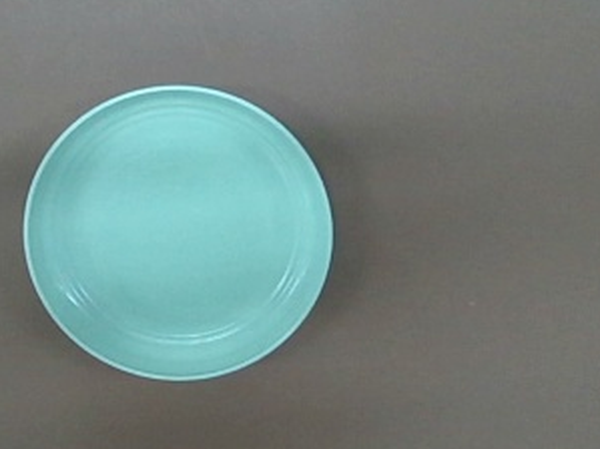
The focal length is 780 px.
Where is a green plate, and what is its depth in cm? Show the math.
Location: (179, 225)
Edges: (25, 233), (332, 233)
Size in the image = 332 − 25 = 307 px
True size ≈ 19.6 cm
Depth = focal length × true size ÷ size in the image = 780 × 19.6 ÷ 307 = 49.8 cm
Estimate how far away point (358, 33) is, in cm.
49.1
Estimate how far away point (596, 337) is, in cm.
54.8
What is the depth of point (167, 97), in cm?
48.2
